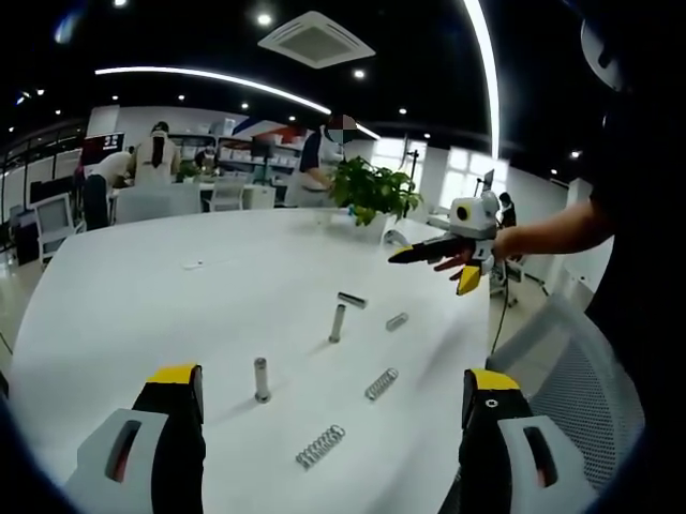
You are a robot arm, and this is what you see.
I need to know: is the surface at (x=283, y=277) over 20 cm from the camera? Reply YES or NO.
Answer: YES
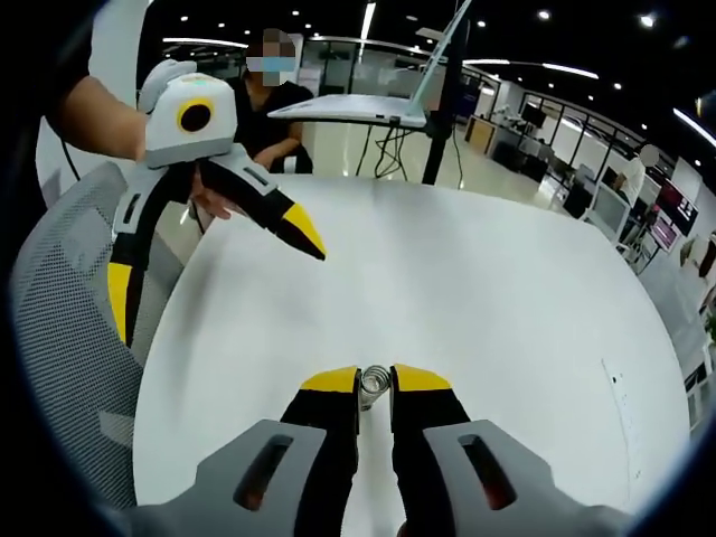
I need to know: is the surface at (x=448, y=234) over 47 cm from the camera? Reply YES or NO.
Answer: NO
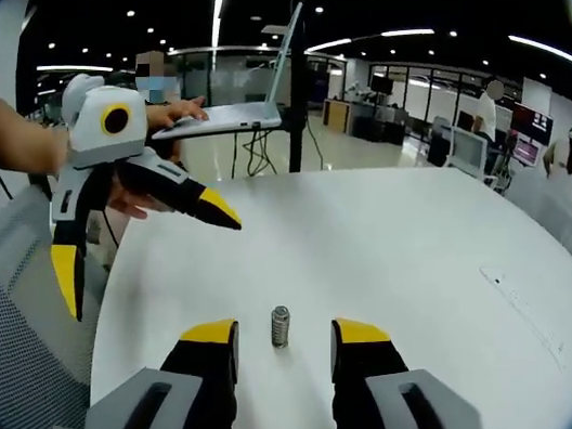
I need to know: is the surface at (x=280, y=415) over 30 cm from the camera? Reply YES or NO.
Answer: NO
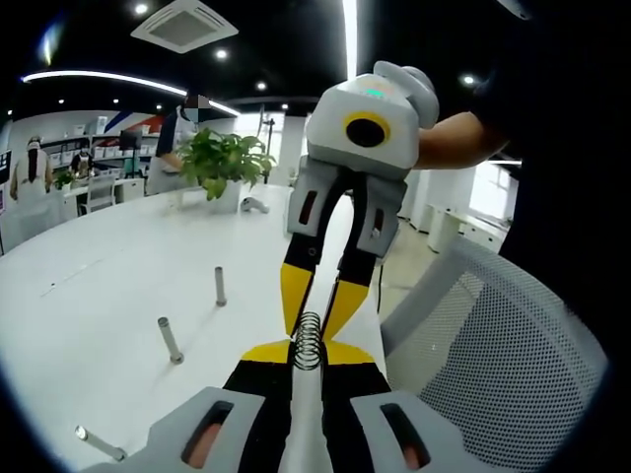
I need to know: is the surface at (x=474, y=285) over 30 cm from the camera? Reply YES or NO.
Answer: NO
